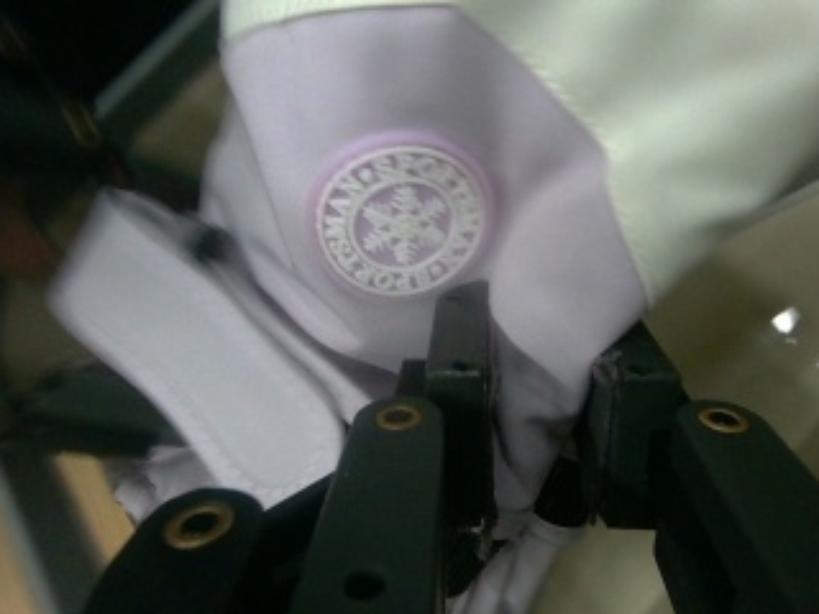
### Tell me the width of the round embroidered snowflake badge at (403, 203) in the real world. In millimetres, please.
Approximately 26 mm

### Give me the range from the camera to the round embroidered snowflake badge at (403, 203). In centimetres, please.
Approximately 8.4 cm

